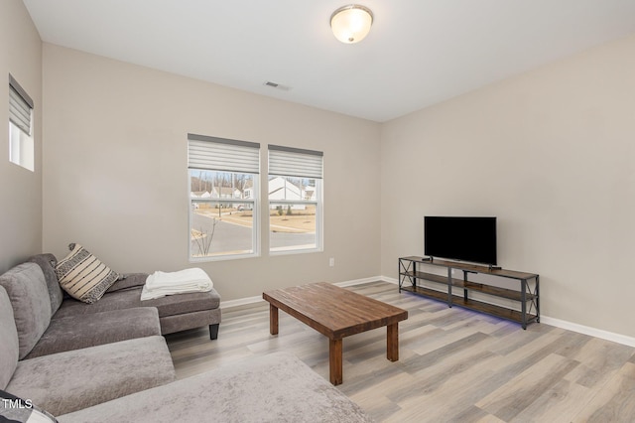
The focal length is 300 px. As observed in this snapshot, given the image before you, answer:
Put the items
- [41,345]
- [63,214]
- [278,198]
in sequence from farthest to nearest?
1. [278,198]
2. [63,214]
3. [41,345]

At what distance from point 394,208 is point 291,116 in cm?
223

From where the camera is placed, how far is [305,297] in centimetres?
280

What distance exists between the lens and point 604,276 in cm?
286

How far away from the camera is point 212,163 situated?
12.3 feet

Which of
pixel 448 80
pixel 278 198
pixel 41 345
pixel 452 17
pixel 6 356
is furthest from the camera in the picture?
pixel 278 198

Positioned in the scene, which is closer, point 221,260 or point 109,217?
point 109,217

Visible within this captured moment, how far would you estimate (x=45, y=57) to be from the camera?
2885 millimetres

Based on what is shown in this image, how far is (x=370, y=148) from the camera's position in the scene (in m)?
5.15

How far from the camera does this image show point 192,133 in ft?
11.8

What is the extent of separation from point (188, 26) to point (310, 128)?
2182 millimetres

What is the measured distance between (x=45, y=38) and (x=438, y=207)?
481cm

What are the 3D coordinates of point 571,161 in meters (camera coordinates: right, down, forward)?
(2.57, -0.51, 3.06)

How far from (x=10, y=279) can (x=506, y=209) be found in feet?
14.4

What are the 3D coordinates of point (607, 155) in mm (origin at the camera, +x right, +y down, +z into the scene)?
(2730, -527, 2836)

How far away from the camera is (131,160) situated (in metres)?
3.26

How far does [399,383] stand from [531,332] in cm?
179

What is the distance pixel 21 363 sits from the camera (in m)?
1.48

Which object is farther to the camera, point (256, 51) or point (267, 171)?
point (267, 171)

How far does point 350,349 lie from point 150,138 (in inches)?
120

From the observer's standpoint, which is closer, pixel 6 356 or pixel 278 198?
pixel 6 356

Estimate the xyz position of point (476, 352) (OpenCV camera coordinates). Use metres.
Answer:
(1.36, 1.20, 2.57)

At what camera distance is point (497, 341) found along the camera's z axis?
2.79 metres
